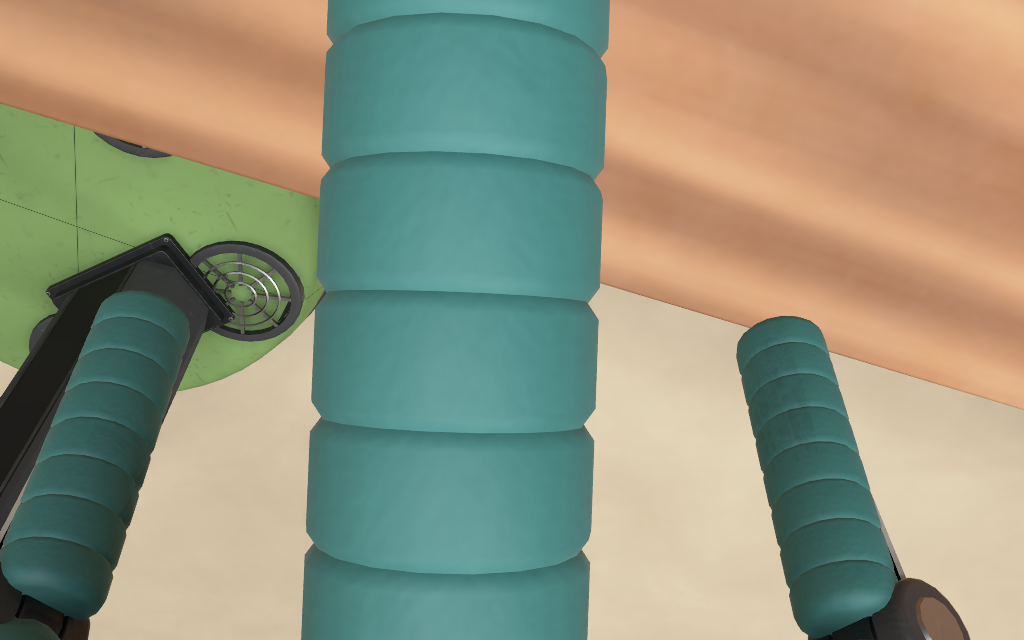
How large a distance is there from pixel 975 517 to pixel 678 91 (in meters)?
1.604

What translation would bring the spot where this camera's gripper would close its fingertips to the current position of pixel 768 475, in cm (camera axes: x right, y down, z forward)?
(4.2, 4.1, 0.5)

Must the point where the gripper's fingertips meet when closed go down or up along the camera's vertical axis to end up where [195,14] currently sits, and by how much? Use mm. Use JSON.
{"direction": "up", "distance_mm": 71}

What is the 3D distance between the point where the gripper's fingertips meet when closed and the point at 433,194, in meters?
0.092

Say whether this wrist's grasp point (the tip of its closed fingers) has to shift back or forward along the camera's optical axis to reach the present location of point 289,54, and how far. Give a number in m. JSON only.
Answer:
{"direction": "forward", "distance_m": 0.158}

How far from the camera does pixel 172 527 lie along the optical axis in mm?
1696

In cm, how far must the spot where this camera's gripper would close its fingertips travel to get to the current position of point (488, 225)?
9.2

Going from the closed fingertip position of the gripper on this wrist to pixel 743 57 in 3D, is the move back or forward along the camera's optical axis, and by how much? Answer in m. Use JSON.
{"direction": "forward", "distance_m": 0.156}

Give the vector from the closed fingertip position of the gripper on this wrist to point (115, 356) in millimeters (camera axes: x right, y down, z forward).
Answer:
(-51, 24, 5)

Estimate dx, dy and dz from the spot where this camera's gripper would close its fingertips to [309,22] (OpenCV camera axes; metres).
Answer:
(-0.054, -0.069, 0.152)

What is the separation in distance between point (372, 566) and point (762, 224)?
0.979ft

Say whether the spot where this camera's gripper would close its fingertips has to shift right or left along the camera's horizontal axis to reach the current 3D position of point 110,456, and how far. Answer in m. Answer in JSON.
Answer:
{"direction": "left", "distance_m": 0.048}

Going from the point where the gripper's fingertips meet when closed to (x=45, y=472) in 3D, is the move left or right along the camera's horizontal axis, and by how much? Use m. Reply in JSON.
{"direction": "left", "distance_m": 0.055}

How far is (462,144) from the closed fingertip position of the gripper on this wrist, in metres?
0.091

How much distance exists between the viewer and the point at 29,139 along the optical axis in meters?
0.980

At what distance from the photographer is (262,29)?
0.284m

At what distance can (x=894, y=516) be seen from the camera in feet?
5.428

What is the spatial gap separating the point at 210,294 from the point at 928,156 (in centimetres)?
91.1

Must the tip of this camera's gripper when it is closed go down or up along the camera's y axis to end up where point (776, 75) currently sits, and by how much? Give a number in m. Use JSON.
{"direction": "up", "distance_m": 0.056}

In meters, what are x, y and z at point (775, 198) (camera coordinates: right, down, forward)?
(0.087, -0.040, 0.316)
